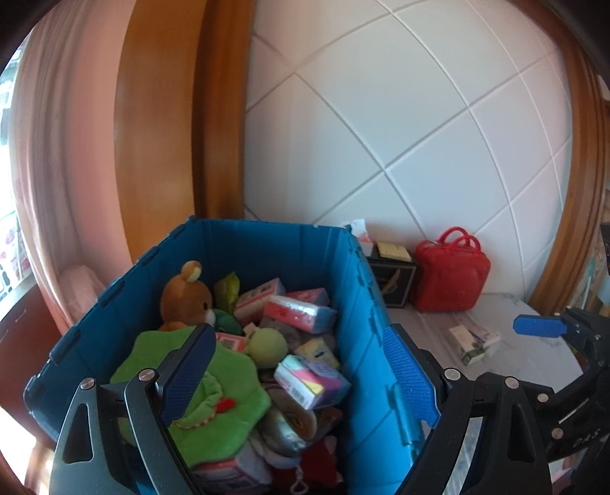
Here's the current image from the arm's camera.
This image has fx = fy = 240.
**Question:** Is the spot at column 112, row 304 less than 60 cm from the camera?
A) No B) Yes
**Answer:** B)

**Question:** Which lies at a shorter distance from the camera: the green cloth located at column 227, row 392 or the spot at column 455, row 99?
A) the spot at column 455, row 99 B) the green cloth located at column 227, row 392
**Answer:** B)

**Question:** What distance separates the spot at column 392, row 158 from the camera?
A) 64.9 cm B) 135.2 cm
**Answer:** A)

**Question:** hey which is further back, the spot at column 376, row 361 or the spot at column 282, row 143
A) the spot at column 282, row 143 B) the spot at column 376, row 361
**Answer:** A)

**Question:** Need depth of the spot at column 138, row 305 from the camera.
A) 7.3 cm B) 15.3 cm C) 32.0 cm
**Answer:** C)

**Question:** Guess how far the spot at column 151, row 122 is from the lens.
A) 47.2 cm B) 95.1 cm C) 191.6 cm
**Answer:** A)

